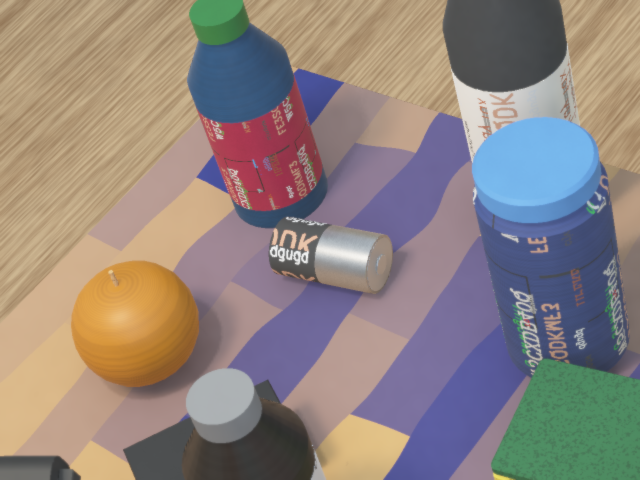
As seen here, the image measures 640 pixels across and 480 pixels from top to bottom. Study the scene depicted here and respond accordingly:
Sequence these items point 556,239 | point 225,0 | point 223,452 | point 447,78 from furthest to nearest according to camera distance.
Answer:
point 447,78
point 225,0
point 556,239
point 223,452

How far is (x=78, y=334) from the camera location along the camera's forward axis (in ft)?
2.732

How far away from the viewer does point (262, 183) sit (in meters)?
0.897

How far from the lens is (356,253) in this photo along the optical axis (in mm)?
850

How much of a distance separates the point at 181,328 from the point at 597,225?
233 mm

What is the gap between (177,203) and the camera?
0.958 meters

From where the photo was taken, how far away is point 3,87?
2.138 metres

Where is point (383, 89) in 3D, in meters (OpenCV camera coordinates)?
(0.079, -0.186, 1.952)

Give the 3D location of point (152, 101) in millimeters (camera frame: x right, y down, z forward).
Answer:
(-217, -179, 2042)

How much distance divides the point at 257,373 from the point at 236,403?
0.186m

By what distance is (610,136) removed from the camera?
1.804 m

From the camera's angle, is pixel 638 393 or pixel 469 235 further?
pixel 469 235

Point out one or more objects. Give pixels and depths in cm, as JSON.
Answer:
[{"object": "bottle", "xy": [253, 116], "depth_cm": 86.2}]

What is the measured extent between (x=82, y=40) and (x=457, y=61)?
4.758ft

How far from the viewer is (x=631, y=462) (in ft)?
2.337

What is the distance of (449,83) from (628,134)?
245 millimetres

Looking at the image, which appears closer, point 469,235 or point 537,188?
point 537,188

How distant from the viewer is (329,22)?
2.071m
